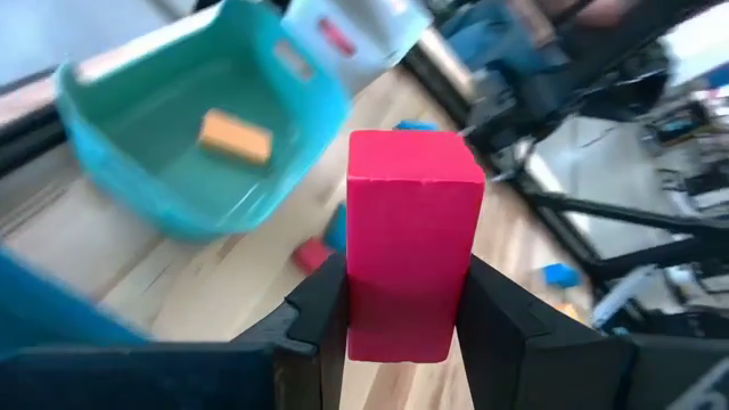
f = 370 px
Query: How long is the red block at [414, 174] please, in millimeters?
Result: approx. 64mm
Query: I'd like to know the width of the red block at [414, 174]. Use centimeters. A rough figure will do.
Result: approx. 3cm
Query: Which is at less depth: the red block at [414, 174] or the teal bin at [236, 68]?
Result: the red block
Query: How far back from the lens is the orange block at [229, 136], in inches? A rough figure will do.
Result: approx. 13in
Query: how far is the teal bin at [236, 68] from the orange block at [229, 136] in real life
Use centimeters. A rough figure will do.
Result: approx. 9cm
